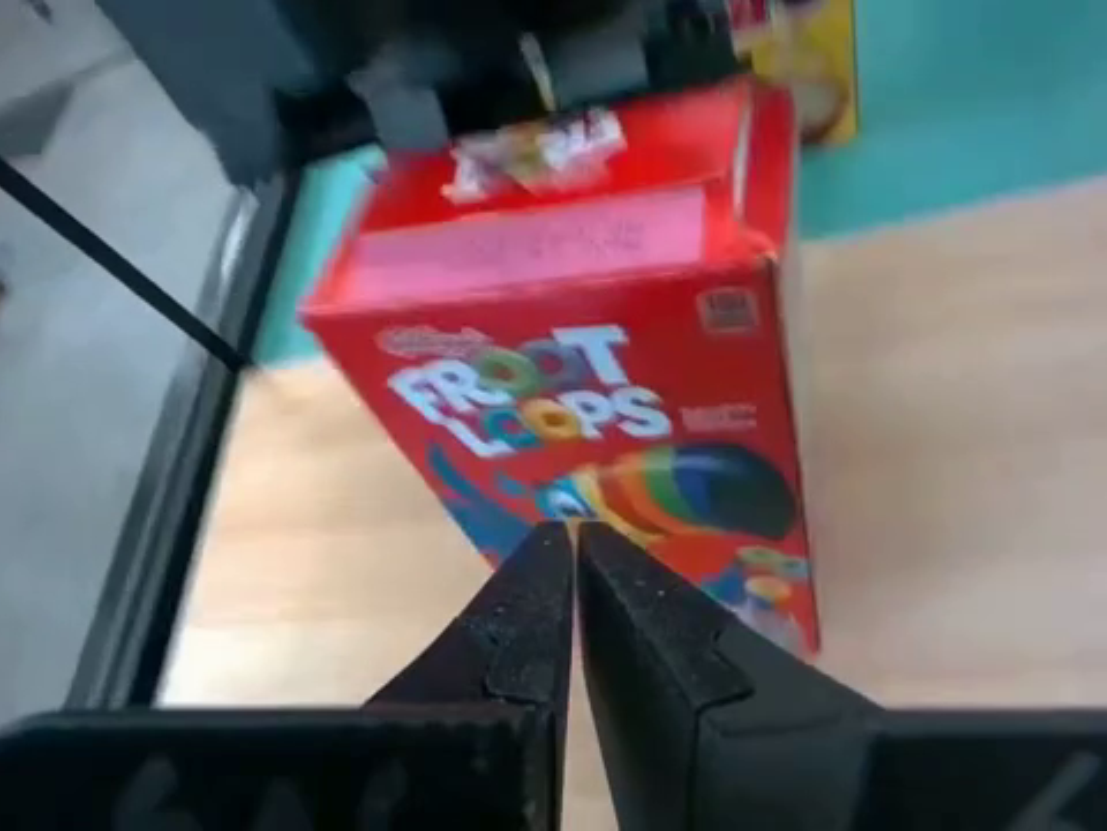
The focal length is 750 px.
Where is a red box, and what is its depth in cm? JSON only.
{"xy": [540, 310], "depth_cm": 10.4}
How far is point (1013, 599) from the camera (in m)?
0.170
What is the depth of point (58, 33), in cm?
341.8
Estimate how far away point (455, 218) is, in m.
0.120
